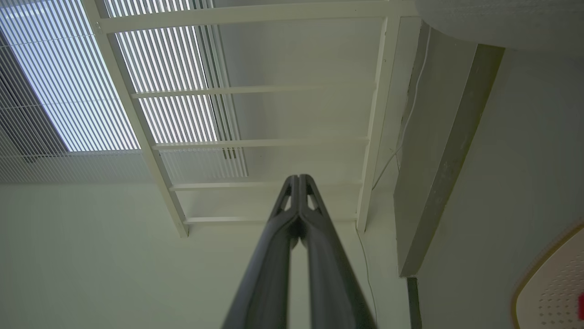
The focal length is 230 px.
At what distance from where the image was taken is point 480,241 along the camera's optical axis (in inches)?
23.36

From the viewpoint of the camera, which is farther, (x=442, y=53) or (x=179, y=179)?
(x=179, y=179)

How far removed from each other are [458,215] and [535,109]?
37.2cm

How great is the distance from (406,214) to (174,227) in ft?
3.411

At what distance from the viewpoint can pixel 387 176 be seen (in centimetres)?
101.9

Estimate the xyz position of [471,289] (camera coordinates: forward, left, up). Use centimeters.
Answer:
(62.8, -52.6, -36.6)

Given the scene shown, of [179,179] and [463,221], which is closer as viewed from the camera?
[463,221]

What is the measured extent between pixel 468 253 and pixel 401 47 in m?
0.715

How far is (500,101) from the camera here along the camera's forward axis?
51.5 centimetres

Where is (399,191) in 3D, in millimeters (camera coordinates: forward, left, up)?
(953, -465, -119)

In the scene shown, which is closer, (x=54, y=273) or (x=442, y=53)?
(x=442, y=53)

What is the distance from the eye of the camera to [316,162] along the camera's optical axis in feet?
3.513

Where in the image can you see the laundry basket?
[552,283]

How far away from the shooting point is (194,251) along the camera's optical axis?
1012mm

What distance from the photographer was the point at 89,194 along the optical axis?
3.709 feet

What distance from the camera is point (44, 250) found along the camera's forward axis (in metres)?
1.048

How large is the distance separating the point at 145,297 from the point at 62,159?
2.857ft

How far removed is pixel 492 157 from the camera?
1.794 ft
